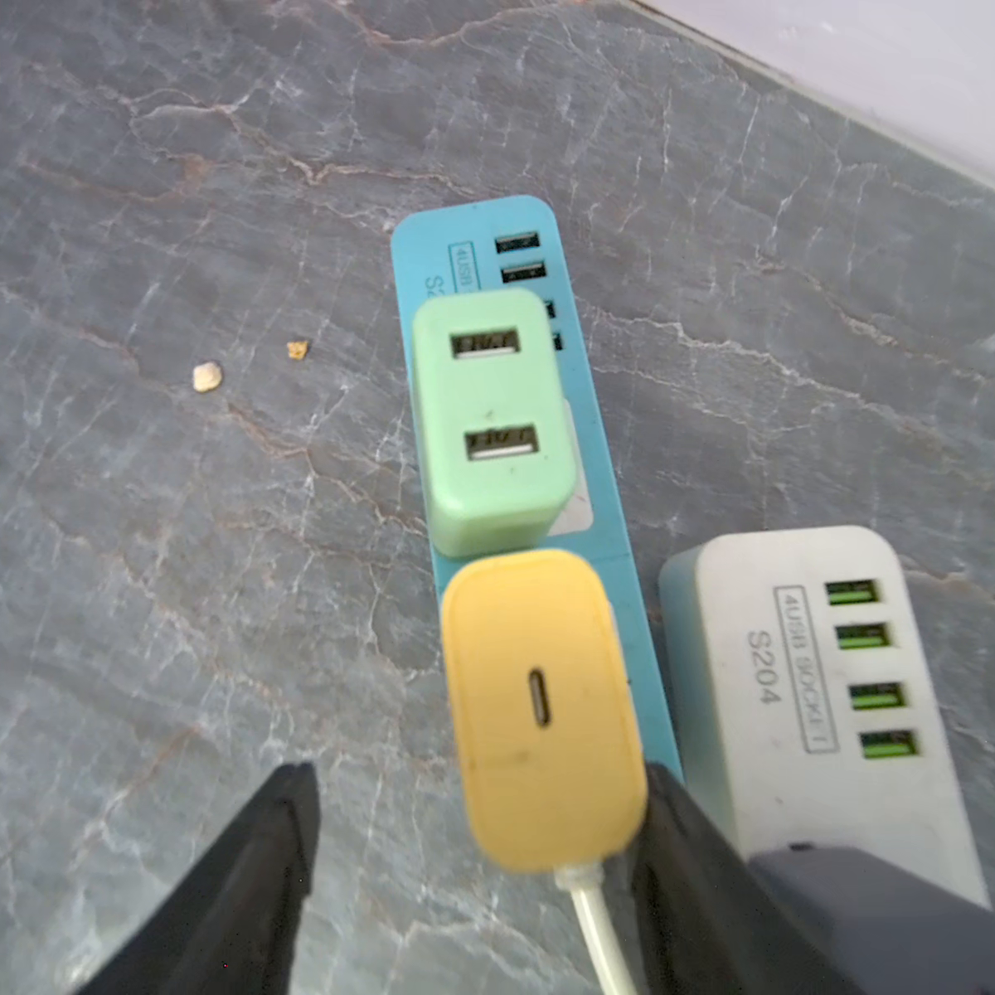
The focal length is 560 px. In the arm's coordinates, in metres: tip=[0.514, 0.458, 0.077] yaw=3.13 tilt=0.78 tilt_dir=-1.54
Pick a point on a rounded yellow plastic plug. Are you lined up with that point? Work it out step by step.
Rounded yellow plastic plug: at (532, 706)
Where the gripper would land, going straight down: (464, 806)
Gap right in the picture ≈ 0.010 m
Gap up in the picture ≈ 0.016 m
Picture right, in the arm's axes = (cos(yaw), sin(yaw)) = (cos(3.13), sin(3.13)) = (-1.000, 0.012)
Picture up, in the arm's axes = (-sin(yaw), cos(yaw)) = (-0.012, -1.000)
Move = gap right × picture right + gap up × picture up = 0.010 × (-1.000, 0.012) + 0.016 × (-0.012, -1.000) = (-0.010, -0.016) m
Goal = tip + move = (0.514, 0.458) + (-0.010, -0.016) = (0.504, 0.442) m
Length of the move = √((-0.010)² + (-0.016)²) = 0.019 m
Lined up (within 0.02 m)? 0.019 < 0.02, so yes
